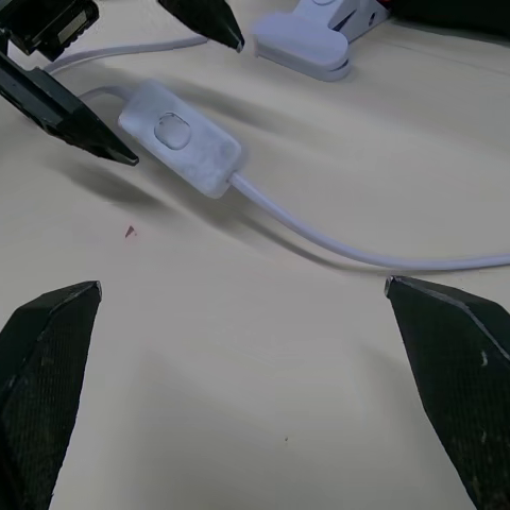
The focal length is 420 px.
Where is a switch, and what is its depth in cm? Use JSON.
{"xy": [184, 138], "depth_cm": 17.4}
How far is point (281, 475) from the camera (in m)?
0.118
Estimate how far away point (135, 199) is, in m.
0.216
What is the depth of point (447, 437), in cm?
7.7
